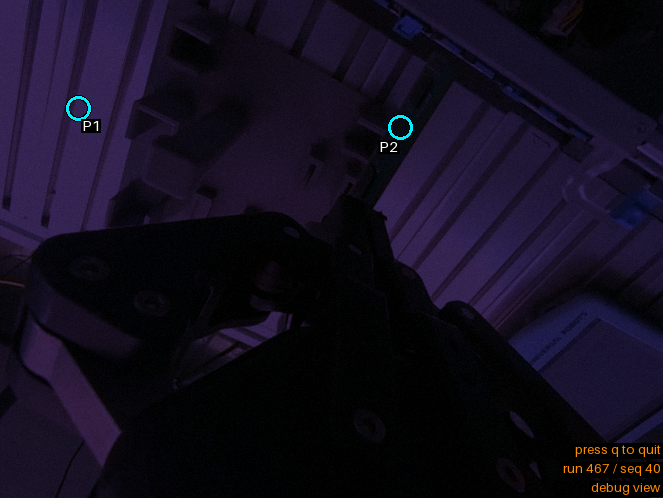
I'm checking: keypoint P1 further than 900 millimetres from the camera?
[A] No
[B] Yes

A

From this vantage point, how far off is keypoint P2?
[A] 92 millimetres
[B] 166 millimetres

B

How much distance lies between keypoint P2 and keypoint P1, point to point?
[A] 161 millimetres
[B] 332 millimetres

B

